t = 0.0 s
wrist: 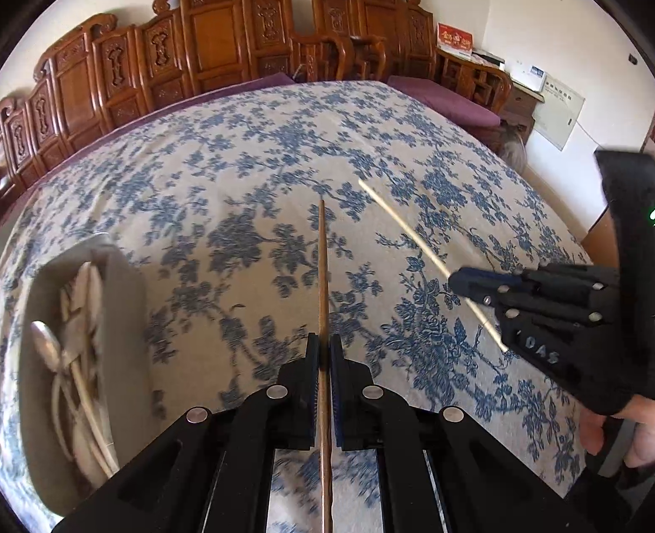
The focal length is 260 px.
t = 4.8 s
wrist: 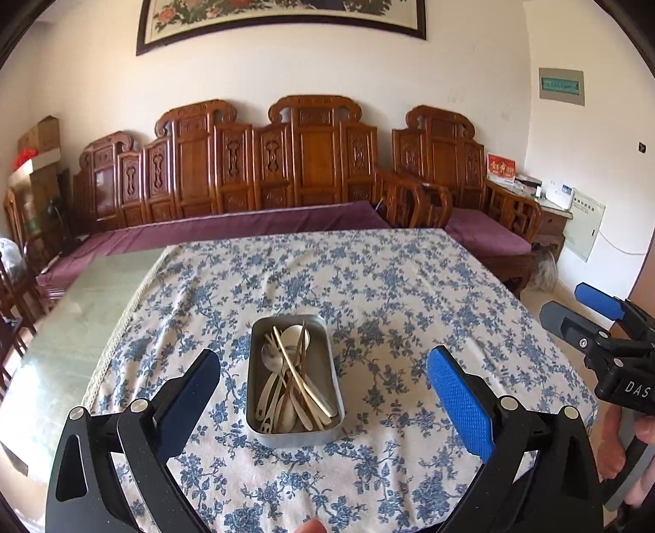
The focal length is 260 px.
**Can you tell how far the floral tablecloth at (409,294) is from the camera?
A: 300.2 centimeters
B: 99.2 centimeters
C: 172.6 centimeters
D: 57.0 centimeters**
D

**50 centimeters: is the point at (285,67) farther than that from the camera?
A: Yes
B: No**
A

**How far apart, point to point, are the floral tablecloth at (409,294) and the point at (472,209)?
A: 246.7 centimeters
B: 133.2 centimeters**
B

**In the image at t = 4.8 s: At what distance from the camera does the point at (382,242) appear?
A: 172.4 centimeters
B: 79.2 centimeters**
B

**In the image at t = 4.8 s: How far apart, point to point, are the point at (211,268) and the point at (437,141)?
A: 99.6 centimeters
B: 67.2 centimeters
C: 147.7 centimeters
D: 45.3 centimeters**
C

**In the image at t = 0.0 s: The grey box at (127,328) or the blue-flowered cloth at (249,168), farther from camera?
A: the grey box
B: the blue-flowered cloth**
B

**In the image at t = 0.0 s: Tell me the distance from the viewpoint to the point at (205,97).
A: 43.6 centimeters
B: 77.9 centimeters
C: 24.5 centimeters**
B

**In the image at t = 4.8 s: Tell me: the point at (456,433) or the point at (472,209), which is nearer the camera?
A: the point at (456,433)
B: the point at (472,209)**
A

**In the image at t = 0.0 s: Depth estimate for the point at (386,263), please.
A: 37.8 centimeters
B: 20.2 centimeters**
B

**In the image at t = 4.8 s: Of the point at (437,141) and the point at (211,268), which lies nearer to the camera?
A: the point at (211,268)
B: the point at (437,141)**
A

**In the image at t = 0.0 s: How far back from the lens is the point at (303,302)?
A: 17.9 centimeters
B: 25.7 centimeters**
A

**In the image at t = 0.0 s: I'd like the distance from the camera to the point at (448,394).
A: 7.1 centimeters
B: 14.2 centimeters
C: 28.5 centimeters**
B

